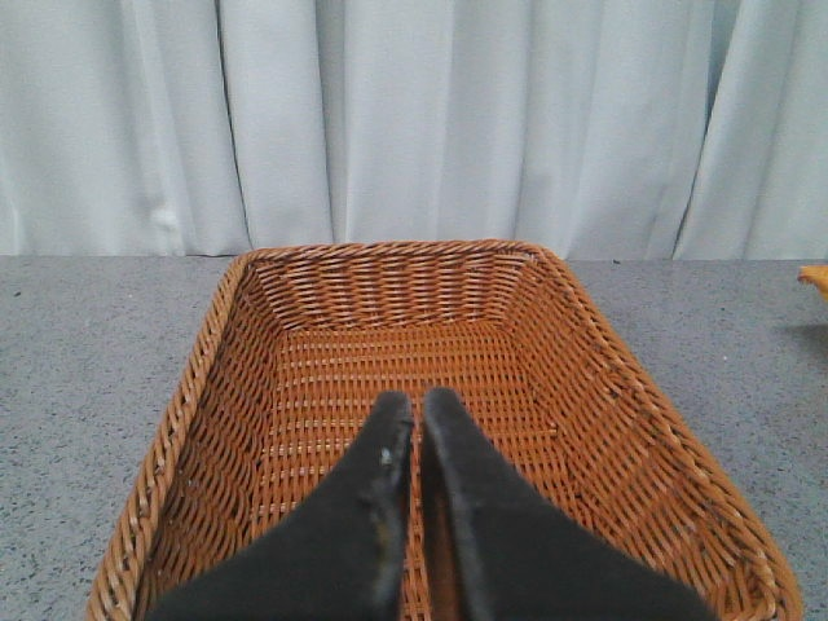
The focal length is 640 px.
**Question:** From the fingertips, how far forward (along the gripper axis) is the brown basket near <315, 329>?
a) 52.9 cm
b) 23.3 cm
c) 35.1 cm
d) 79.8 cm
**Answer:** c) 35.1 cm

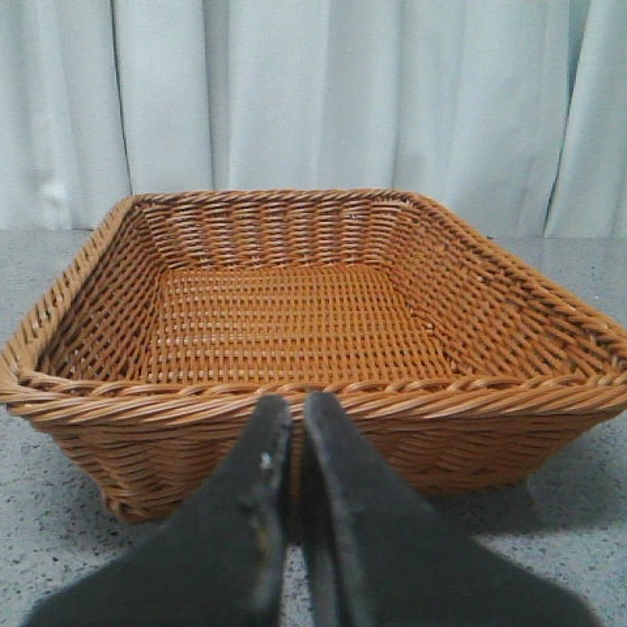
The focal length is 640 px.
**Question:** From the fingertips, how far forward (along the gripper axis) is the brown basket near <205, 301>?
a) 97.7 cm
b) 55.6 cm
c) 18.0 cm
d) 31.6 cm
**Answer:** d) 31.6 cm

